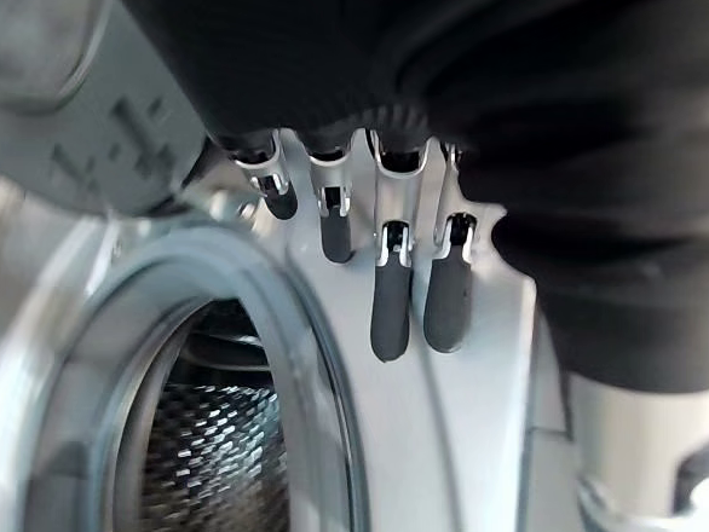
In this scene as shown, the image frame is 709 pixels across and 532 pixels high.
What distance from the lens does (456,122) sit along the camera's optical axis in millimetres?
68

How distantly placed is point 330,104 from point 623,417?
0.085 meters

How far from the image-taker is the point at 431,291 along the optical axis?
0.514 ft

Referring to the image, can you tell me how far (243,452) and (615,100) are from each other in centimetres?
52.6

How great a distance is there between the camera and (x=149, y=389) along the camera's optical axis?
417 millimetres

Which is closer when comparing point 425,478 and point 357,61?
point 357,61

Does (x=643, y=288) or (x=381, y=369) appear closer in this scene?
(x=643, y=288)

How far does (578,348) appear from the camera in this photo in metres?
0.072

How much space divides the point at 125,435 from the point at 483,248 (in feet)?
1.441

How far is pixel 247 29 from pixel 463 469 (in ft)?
0.564

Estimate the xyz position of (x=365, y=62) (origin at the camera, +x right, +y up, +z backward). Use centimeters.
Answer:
(0.2, 3.5, -6.7)

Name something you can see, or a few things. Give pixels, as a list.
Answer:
- drum (208, 460)

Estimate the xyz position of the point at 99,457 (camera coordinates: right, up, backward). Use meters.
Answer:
(-0.271, -0.205, -0.398)

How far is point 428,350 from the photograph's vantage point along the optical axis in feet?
0.532

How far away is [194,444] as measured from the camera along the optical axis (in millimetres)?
451

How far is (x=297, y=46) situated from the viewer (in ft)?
0.221

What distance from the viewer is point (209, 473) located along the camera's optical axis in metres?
0.447
